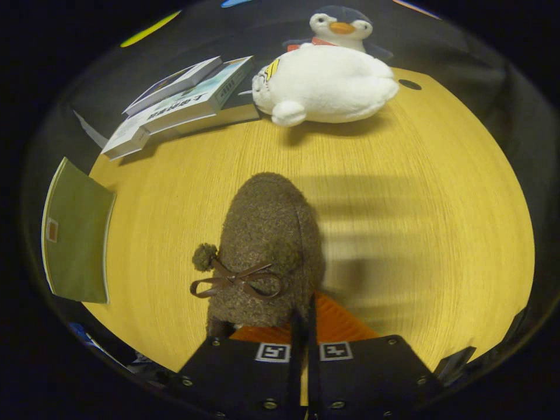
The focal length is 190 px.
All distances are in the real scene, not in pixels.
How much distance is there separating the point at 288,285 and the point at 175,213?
19.8cm

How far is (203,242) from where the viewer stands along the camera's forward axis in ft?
0.681

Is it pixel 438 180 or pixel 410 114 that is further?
pixel 410 114

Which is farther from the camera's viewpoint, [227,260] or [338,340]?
[227,260]

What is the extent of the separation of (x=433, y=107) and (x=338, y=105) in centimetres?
24.9

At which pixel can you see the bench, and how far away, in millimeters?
(421, 203), 169 millimeters

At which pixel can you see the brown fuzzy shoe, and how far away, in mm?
(266, 250), 115 mm

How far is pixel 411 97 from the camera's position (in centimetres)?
23.9

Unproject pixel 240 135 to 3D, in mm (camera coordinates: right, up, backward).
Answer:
(-63, 129, -267)

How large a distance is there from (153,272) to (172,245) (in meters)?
0.056

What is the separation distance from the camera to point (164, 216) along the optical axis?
0.773 ft

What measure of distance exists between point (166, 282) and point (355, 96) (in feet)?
1.081

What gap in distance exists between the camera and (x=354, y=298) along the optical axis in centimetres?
15.1

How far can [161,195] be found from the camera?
0.254 m

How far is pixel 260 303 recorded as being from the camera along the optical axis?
0.325 feet

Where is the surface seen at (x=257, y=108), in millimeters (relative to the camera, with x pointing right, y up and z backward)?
(-39, 174, -250)

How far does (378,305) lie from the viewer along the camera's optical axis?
14.2 centimetres

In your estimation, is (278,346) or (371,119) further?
(371,119)

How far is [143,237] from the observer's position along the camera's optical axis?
0.232 metres
